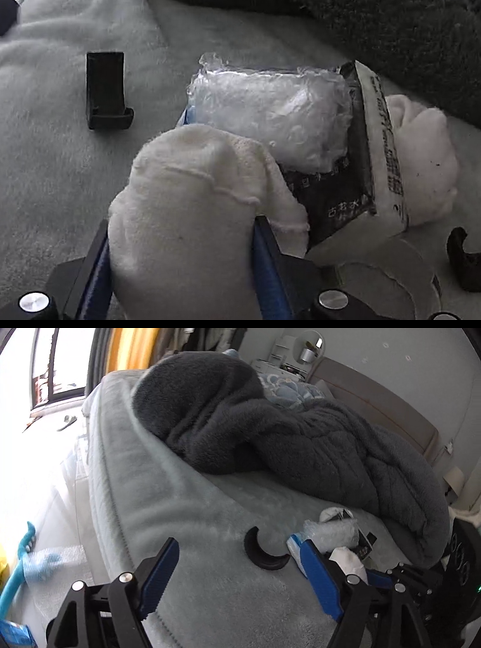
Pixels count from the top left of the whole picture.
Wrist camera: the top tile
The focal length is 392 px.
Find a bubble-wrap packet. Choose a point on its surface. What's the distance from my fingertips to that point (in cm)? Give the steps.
Where the fingertips would meet: at (186, 233), depth ≈ 12.9 cm
Bubble-wrap packet: at (273, 111), depth ≈ 13.2 cm
Forward = object depth − fingertip depth = 13.2 − 12.9 = 0.3 cm
Right of the fingertips ≈ 3.0 cm
Down from the fingertips ≈ -4.1 cm
Distance = √(forward² + right² + down²) = √(0.3² + 3.0² + (-4.1)²) = 5.1 cm
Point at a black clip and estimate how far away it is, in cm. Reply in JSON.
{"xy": [108, 92], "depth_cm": 20.4}
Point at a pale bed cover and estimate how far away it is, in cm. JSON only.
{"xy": [32, 206], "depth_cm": 15.7}
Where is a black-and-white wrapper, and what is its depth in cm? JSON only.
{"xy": [365, 168], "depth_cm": 12.4}
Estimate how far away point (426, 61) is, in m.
0.211
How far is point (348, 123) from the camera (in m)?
0.136
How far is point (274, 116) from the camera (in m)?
0.132
